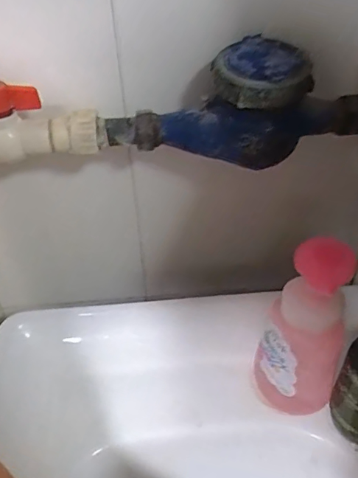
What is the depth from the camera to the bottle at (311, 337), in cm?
43.2
